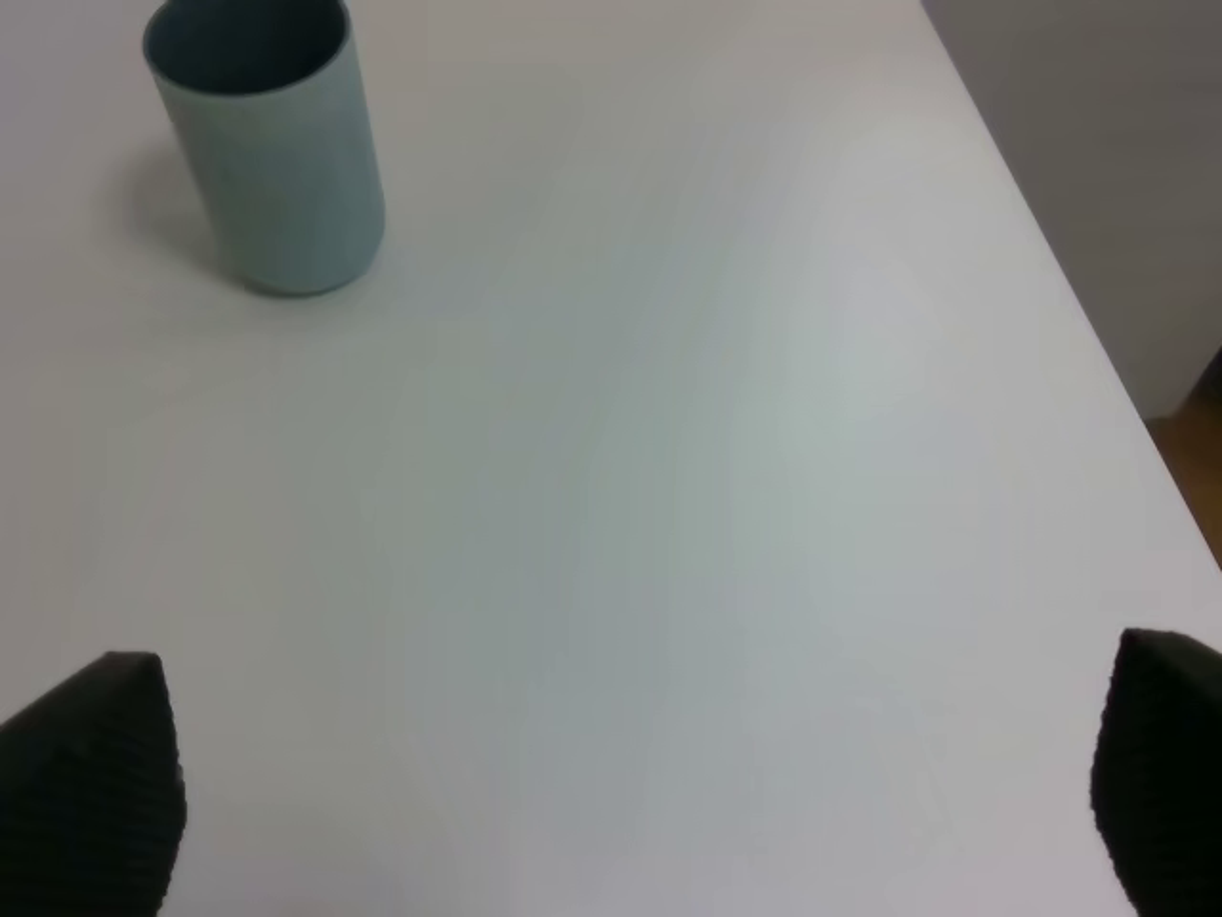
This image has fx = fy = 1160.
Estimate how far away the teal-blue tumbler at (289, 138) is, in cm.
41.0
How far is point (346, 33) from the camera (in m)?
0.405
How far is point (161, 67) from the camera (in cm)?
40.3
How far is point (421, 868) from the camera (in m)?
0.335
